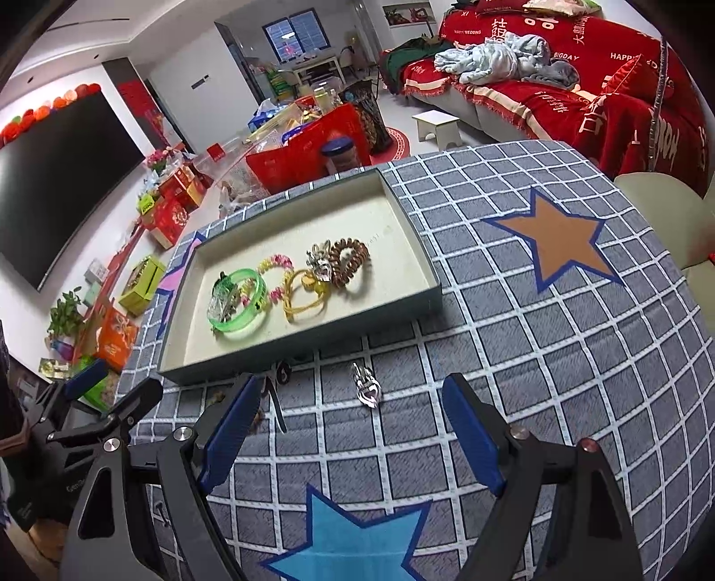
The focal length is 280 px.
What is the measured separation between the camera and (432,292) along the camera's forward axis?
0.193m

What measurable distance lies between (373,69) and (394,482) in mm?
5739

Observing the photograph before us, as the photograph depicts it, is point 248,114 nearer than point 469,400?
No

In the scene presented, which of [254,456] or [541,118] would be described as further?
[541,118]

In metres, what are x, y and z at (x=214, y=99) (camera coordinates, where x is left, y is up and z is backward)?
(2.176, 3.308, -3.092)

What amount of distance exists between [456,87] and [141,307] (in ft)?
7.660

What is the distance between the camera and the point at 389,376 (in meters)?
0.200

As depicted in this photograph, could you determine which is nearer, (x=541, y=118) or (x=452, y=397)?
(x=452, y=397)

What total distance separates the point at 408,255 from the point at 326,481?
0.210 metres

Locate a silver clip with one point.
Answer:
(368,388)

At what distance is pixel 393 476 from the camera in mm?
156

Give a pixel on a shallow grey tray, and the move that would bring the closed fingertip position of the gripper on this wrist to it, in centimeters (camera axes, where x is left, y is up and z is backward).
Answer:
[309,344], offset (3.5, 0.4, -9.3)

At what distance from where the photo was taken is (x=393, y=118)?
198.1 cm

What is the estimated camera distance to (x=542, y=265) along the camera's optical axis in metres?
0.205

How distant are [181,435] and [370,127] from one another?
3.091ft

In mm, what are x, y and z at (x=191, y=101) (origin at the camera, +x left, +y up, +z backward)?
(2555, 3295, -2960)

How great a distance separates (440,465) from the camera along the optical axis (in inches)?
5.95

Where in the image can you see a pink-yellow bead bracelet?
(277, 264)

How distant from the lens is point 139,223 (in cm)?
172.3

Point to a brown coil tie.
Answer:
(353, 262)

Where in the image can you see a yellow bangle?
(300, 309)

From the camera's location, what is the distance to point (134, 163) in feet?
5.980

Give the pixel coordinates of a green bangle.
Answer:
[244, 322]
